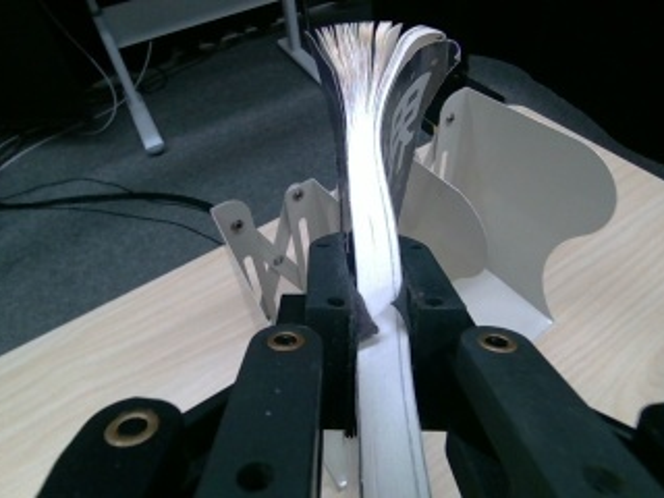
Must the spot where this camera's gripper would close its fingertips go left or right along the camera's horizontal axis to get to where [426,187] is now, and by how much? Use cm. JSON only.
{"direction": "right", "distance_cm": 6.0}

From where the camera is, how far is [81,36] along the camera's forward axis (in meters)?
1.74

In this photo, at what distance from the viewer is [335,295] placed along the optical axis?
0.09m

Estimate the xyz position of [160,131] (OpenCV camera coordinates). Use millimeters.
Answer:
(-688, -472, 1798)

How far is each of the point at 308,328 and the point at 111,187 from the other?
5.618 ft

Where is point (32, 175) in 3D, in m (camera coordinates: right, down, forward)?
(-1.127, -0.277, 1.666)

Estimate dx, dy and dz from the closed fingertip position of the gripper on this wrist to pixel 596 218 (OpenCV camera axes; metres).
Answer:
(0.174, -0.028, 0.198)

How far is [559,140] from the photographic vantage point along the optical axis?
0.30 metres

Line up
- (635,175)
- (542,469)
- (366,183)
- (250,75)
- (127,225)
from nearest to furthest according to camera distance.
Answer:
(542,469) → (366,183) → (635,175) → (127,225) → (250,75)

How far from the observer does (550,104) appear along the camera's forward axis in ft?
5.18

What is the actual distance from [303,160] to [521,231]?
1309 millimetres

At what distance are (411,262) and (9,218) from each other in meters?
1.81

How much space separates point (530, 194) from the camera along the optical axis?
34.8 cm

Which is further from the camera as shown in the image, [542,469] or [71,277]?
[71,277]

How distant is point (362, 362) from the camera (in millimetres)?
80

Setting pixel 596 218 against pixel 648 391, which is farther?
pixel 648 391

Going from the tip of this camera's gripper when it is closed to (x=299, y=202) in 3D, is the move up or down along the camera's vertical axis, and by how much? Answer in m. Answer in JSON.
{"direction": "up", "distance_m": 0.040}

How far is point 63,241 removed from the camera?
141.9 cm

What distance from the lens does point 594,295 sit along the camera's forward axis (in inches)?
16.29

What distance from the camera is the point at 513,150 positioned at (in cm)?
33.9

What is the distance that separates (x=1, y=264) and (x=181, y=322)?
130.0cm

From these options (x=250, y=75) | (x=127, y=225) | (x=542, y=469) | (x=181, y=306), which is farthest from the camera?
(x=250, y=75)

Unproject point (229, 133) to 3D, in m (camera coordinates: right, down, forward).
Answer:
(-0.404, -0.453, 1.765)

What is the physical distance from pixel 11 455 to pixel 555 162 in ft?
1.56

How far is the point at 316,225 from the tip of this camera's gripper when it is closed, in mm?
228

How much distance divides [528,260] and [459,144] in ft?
0.38

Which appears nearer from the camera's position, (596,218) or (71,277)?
(596,218)
